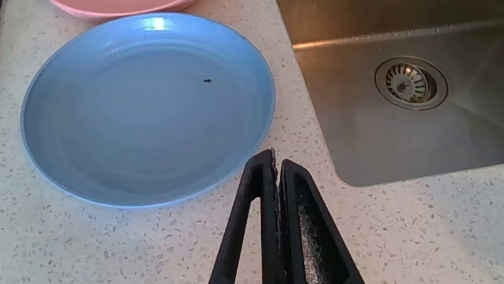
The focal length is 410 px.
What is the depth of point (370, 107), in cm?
62.8
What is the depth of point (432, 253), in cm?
28.4
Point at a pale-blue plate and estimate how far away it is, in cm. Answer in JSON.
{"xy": [148, 105], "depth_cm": 35.3}
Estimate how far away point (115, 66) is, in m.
0.372
